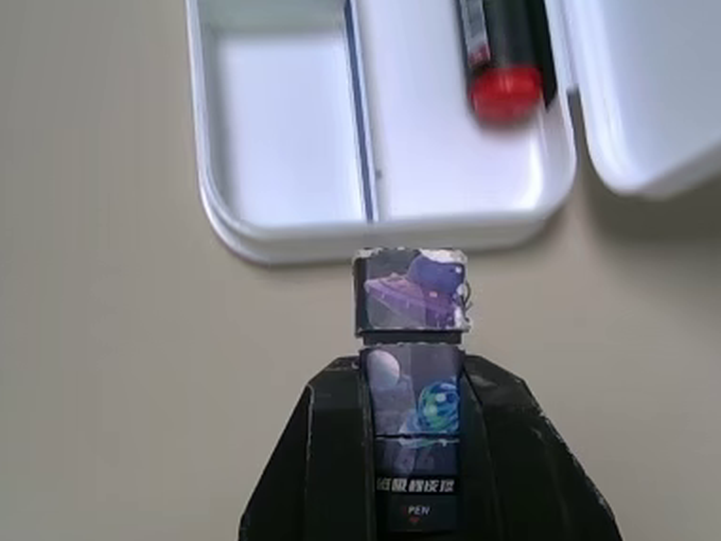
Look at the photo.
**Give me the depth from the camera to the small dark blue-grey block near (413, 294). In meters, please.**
Roughly 0.11 metres.

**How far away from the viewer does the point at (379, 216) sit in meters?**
Roughly 0.18 metres.

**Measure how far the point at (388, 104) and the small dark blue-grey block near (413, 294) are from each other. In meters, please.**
Roughly 0.09 metres.

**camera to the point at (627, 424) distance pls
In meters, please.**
Roughly 0.18 metres.

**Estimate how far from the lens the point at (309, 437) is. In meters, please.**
Roughly 0.09 metres.

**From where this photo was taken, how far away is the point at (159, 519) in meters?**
Roughly 0.16 metres.

